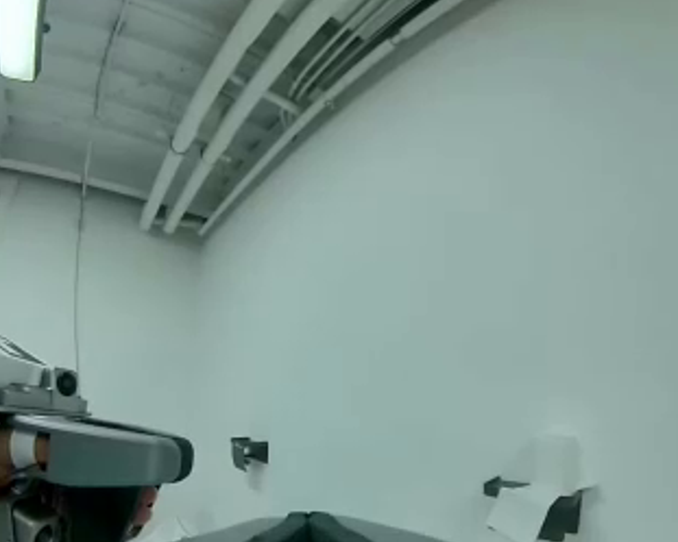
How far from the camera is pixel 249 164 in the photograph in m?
2.280

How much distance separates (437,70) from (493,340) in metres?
0.939

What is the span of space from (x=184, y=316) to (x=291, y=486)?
166.8cm

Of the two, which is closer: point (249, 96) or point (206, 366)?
point (249, 96)

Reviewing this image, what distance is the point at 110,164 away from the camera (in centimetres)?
211.1

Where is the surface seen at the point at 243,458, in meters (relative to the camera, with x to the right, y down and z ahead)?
(-0.393, 0.762, 1.165)

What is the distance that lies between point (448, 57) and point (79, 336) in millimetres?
2451

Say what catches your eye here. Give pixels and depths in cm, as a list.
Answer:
- roll (548,488): 47.5 cm

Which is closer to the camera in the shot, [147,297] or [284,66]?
[284,66]

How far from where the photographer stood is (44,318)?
1.654 m

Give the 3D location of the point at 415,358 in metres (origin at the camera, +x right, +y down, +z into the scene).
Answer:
(0.205, 0.224, 0.840)

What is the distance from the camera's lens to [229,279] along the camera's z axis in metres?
1.965

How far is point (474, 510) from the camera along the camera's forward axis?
22.73 inches

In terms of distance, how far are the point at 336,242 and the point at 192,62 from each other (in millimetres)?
1316

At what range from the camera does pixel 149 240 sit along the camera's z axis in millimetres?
2353

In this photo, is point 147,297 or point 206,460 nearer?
point 206,460

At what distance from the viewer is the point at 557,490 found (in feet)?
1.499

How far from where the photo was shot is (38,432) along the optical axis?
0.108 m
